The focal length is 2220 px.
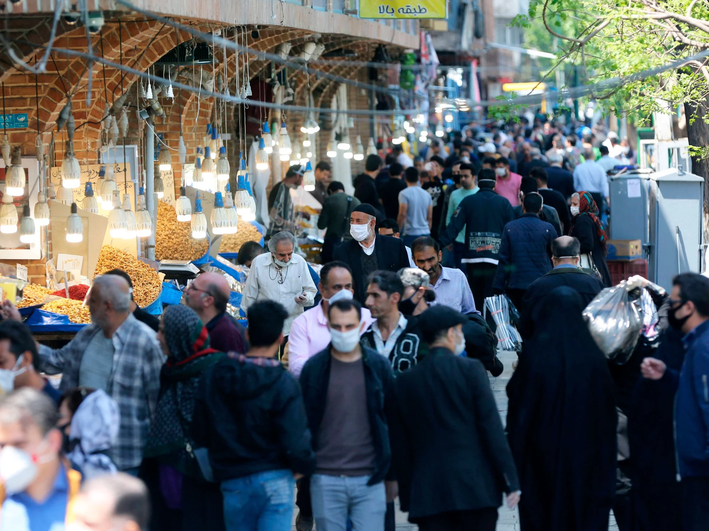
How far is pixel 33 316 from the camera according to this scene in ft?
56.0

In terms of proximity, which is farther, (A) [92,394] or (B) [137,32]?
(B) [137,32]

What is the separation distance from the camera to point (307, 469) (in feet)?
33.0

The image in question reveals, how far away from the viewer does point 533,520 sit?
11628 mm

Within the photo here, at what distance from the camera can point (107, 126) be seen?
20.4 meters

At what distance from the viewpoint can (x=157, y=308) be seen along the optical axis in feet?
61.2

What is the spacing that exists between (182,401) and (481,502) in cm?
165

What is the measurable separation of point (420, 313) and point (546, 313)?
5.26ft

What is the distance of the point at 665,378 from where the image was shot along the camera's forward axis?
10.9 m

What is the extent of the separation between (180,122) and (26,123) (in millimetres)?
6115

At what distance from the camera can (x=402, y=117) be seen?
48120 millimetres

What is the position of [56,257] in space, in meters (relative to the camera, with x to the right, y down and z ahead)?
(-2.65, -0.07, 19.77)

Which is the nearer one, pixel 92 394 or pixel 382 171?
pixel 92 394

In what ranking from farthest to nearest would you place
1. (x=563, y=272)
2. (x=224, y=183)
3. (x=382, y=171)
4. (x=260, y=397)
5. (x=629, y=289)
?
(x=382, y=171) > (x=224, y=183) > (x=563, y=272) > (x=629, y=289) > (x=260, y=397)

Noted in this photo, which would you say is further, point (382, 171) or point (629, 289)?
point (382, 171)

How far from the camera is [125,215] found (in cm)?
1887

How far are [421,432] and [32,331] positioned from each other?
7508 mm

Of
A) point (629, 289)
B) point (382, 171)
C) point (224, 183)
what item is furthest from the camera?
point (382, 171)

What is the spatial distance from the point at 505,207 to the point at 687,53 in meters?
3.07

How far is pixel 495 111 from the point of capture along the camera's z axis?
78.2ft

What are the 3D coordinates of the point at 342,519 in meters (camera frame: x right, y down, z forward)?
(-0.06, 1.21, 10.59)

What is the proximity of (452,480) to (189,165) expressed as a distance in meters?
16.2

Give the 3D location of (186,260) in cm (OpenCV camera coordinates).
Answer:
(-172, -5, 2278)
